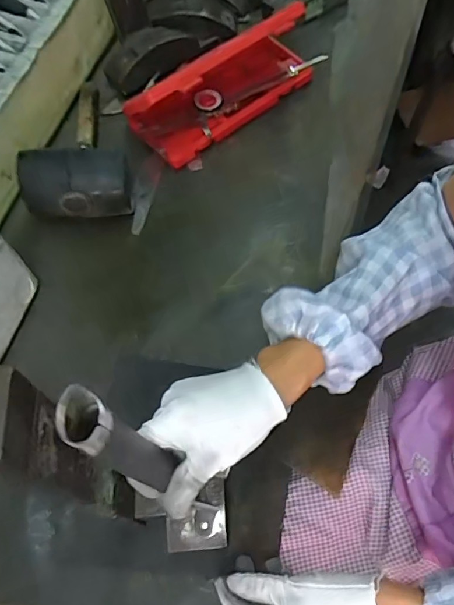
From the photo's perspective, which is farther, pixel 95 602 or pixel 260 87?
pixel 260 87

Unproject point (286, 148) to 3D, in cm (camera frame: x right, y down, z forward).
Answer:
(8.4, -19.7, 65.4)

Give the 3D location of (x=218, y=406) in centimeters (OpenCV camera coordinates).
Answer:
(-0.5, 7.4, 30.9)

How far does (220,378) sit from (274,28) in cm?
49.7

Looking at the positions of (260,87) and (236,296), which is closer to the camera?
(236,296)

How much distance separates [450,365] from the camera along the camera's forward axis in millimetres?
476

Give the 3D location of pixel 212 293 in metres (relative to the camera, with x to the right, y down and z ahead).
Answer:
(-0.014, -0.005, 0.531)

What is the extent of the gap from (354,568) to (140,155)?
568 mm

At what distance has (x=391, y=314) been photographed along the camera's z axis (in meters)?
0.374

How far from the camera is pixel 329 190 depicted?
617mm

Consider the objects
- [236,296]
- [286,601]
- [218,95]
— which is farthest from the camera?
[218,95]

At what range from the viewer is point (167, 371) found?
48.2 cm

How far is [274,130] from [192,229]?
194mm

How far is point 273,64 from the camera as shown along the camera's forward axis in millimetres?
721

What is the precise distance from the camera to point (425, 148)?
5.199 feet

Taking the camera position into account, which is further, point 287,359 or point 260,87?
point 260,87

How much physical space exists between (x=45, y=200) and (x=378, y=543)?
531 millimetres

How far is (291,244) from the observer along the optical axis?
573 millimetres

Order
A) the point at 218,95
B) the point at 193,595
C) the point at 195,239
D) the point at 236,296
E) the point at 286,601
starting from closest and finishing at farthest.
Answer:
the point at 286,601 → the point at 193,595 → the point at 236,296 → the point at 195,239 → the point at 218,95

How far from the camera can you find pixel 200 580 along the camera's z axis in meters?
0.374

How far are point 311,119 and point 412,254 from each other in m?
0.384

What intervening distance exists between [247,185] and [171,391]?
385mm

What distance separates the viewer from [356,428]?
492mm
